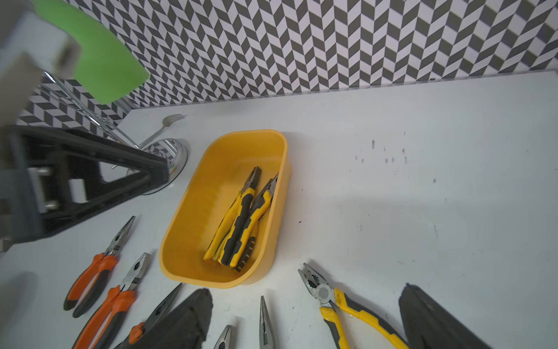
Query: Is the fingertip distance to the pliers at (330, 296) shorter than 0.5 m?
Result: Yes.
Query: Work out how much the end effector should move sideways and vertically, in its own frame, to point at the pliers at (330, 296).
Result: Right 0.049 m, down 0.149 m.
